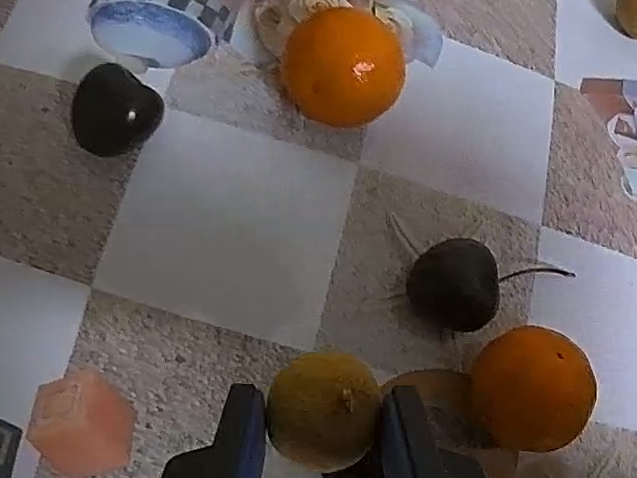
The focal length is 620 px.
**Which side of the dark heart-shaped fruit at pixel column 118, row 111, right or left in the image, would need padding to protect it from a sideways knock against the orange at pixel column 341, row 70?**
right

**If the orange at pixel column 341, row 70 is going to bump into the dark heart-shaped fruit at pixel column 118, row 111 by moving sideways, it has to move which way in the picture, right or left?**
left

